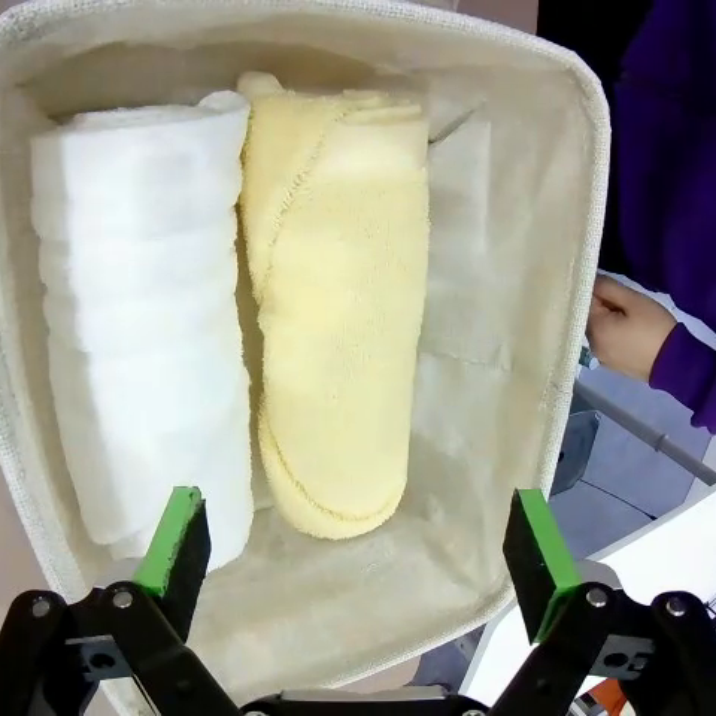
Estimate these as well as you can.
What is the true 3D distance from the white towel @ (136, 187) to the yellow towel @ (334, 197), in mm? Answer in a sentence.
Taking depth into account, the white towel @ (136, 187) and the yellow towel @ (334, 197) are 71mm apart.

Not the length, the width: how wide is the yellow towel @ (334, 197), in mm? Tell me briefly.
Edge to edge, the yellow towel @ (334, 197) spans 70mm.

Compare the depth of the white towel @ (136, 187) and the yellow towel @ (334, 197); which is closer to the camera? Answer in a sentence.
Between the yellow towel @ (334, 197) and the white towel @ (136, 187), the nearer to the camera turns out to be the white towel.

